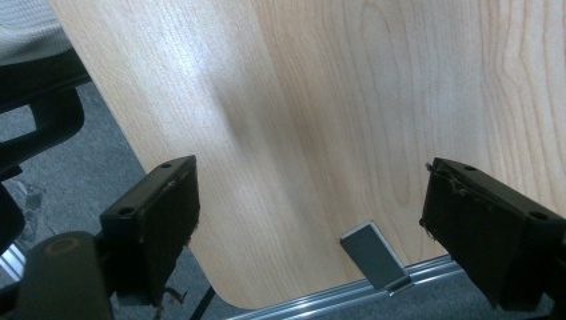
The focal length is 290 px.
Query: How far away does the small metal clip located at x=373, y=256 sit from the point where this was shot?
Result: ~17.0 centimeters.
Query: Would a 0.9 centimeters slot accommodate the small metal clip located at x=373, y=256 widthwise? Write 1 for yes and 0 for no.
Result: 0
